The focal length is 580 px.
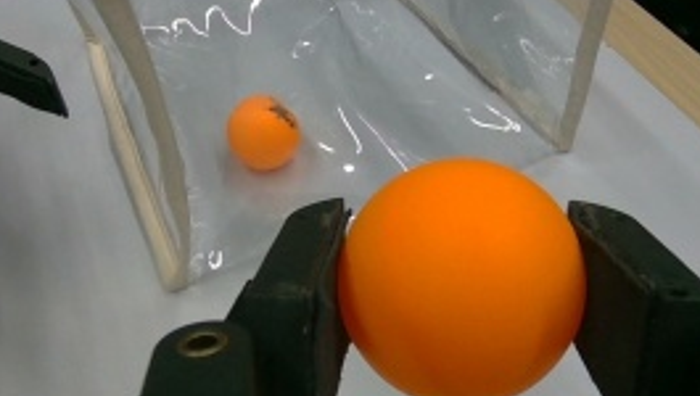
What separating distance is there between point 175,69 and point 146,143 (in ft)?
0.23

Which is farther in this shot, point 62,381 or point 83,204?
point 83,204

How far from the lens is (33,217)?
310mm

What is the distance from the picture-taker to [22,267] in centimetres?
29.1

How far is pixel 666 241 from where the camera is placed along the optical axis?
1.010ft

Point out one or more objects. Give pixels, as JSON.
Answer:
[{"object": "orange ball", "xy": [460, 281]}]

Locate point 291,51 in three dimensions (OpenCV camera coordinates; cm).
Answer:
(-3.8, -9.9, 39.8)

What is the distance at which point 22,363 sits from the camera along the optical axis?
26.1 centimetres

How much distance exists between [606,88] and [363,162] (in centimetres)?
19.0

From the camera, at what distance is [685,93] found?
424mm

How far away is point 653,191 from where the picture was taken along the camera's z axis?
33.2cm

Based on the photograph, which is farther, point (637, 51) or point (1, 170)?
point (637, 51)

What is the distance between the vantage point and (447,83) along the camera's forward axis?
0.39 m

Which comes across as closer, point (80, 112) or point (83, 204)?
point (83, 204)

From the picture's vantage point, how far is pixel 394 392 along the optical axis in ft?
0.83

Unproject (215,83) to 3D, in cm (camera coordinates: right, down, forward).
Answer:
(-8.4, -7.2, 37.5)

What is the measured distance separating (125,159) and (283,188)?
0.287 ft

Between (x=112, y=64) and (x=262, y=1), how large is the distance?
0.11 metres
